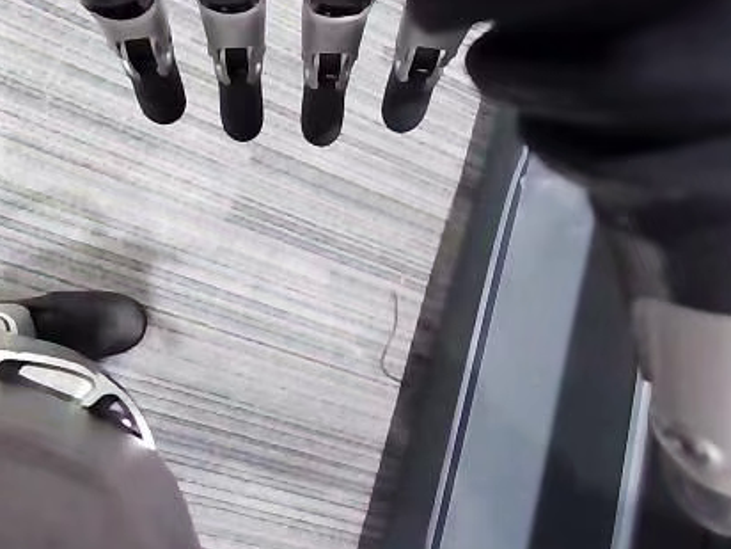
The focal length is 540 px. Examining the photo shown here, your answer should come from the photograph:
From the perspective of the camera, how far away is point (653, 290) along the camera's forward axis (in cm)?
8.0

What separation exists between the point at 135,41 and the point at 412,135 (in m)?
0.571

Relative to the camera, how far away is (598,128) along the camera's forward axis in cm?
6.7

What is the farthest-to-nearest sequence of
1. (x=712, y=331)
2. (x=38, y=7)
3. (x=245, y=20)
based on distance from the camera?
(x=38, y=7) → (x=245, y=20) → (x=712, y=331)

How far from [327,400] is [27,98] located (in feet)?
1.459

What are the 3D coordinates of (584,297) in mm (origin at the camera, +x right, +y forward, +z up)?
(225, 593, -23)

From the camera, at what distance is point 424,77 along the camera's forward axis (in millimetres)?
145

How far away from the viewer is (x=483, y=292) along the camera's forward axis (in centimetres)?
55.5

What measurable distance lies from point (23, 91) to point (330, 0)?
525 millimetres

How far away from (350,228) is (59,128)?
327 mm

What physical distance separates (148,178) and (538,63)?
0.545 m

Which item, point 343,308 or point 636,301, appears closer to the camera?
point 636,301

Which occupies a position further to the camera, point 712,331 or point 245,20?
point 245,20

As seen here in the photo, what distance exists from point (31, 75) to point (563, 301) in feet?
1.929

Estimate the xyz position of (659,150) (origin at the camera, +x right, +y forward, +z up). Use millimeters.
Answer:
(33, 65, 14)

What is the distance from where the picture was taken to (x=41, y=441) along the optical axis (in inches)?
5.70

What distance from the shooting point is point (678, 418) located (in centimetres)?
9.2

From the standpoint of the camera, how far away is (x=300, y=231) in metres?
0.607

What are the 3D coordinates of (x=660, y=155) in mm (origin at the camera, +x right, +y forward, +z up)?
(33, 65, 13)

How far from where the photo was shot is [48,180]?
1.674 feet

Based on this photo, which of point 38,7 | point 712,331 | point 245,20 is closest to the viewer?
point 712,331

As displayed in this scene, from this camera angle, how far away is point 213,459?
21.96 inches

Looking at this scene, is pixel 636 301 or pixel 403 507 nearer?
pixel 636 301
